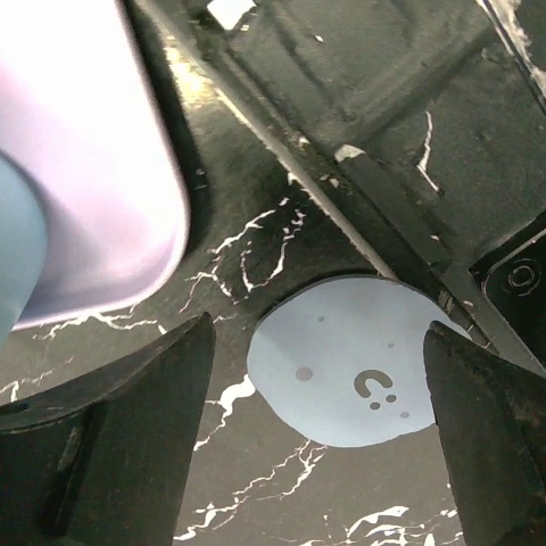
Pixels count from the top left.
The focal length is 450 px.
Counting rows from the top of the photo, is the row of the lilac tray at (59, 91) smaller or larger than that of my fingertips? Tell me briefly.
The row number is smaller for the lilac tray at (59, 91).
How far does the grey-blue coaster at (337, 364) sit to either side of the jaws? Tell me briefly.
Just about 8 mm to the right.
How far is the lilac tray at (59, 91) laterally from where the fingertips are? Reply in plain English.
74 mm to the left to line up with the lilac tray.
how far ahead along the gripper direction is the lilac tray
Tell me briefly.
Approximately 40 mm.
